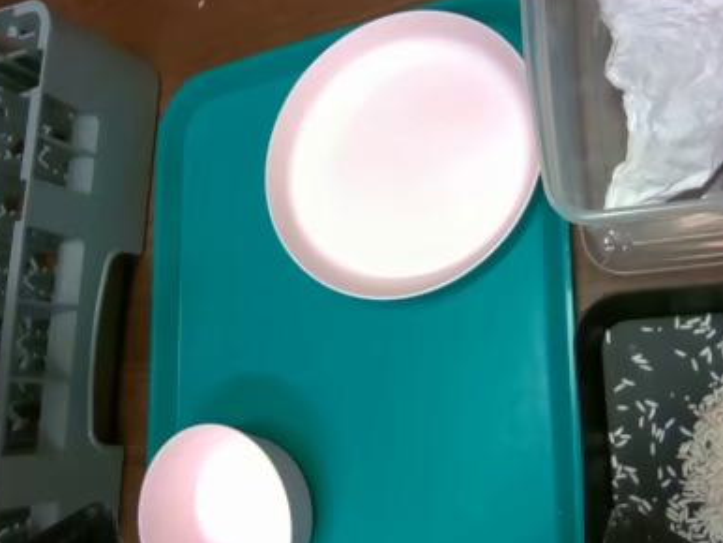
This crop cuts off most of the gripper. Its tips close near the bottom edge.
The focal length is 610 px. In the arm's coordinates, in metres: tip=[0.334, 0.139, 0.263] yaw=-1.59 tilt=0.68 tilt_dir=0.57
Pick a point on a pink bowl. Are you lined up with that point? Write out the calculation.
Pink bowl: at (223, 497)
Where the gripper would land if lowered straight down: (561, 434)
Error right in the picture ≈ -0.225 m
Error up in the picture ≈ -0.050 m
Picture right, in the arm's axes = (cos(yaw), sin(yaw)) = (cos(-1.59), sin(-1.59)) = (-0.019, -1.000)
Picture up, in the arm's axes = (-sin(yaw), cos(yaw)) = (1.000, -0.019)
Move = error right × picture right + error up × picture up = -0.225 × (-0.019, -1.000) + (-0.050) × (1.000, -0.019) = (-0.046, 0.226) m
Target = tip + move = (0.334, 0.139) + (-0.046, 0.226) = (0.288, 0.365) m
Distance to move = √((-0.046)² + 0.226²) = 0.231 m
Lined up (within 0.02 m)? 0.231 ≥ 0.02, so no
